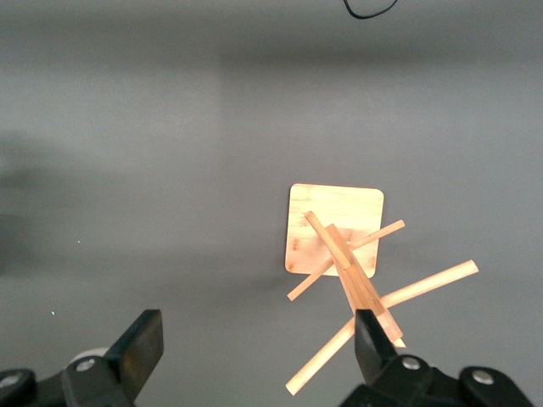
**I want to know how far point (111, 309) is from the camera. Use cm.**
62.7

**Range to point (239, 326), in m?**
0.621

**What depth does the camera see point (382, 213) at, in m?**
0.574

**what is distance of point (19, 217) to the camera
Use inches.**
24.0

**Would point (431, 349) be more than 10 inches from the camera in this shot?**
Yes

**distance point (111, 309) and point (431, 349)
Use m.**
0.613

